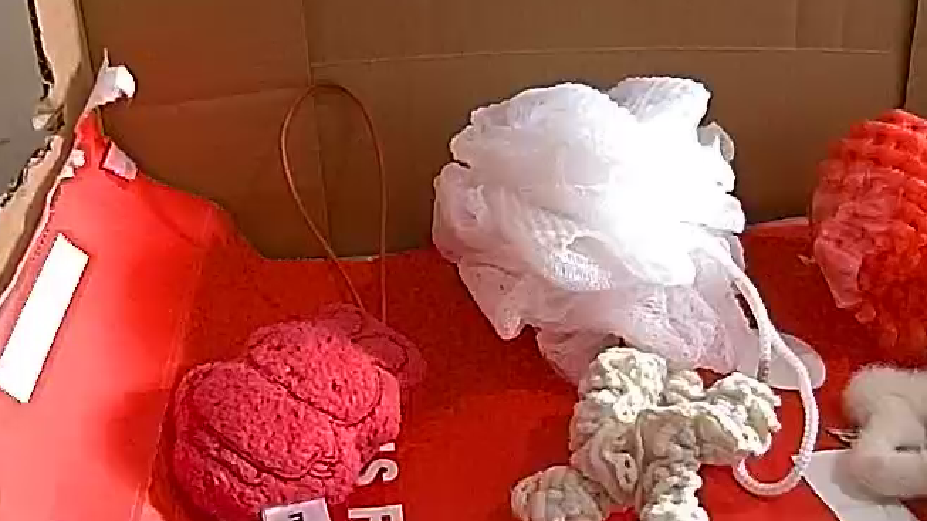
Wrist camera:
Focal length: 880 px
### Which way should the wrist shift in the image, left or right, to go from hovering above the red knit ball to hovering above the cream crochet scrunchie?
right

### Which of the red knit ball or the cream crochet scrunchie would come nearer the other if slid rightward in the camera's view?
the red knit ball

